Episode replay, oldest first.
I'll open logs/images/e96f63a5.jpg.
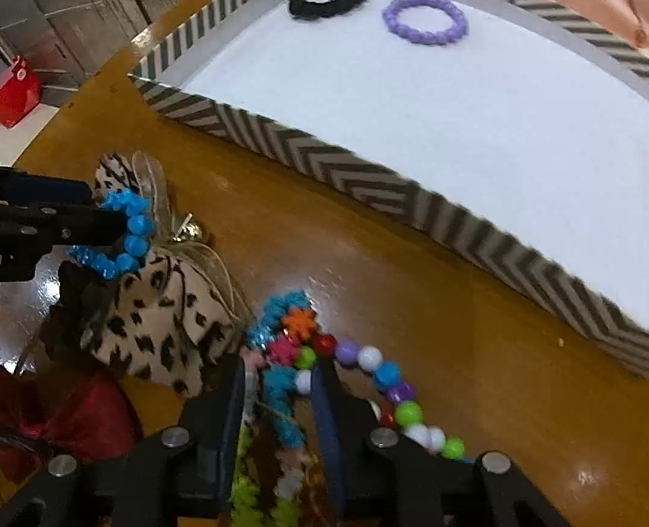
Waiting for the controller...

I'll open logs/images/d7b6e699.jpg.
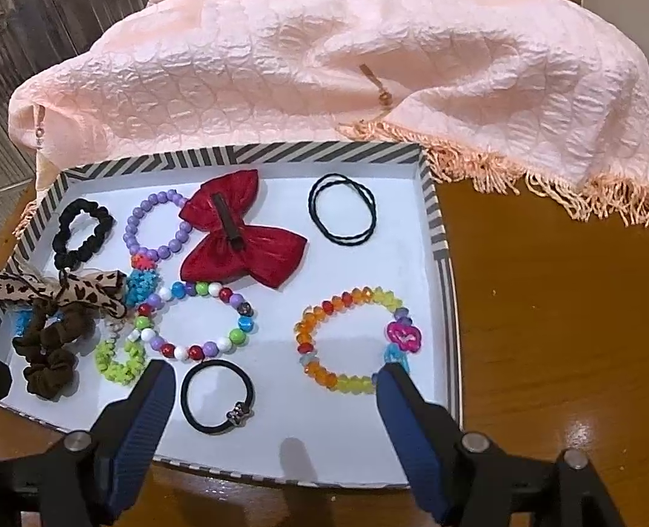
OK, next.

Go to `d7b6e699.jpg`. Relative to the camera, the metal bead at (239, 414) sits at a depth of 0.19m.
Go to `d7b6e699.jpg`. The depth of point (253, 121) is 0.34m.
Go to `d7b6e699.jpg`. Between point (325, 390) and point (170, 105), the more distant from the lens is point (170, 105).
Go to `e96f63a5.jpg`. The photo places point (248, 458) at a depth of 0.13m.
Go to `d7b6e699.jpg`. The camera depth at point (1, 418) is 0.19m.
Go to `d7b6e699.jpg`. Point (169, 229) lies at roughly 0.28m from the camera.
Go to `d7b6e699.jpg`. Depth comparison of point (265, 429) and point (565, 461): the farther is point (265, 429).
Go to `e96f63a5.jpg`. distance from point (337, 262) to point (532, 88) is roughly 0.18m
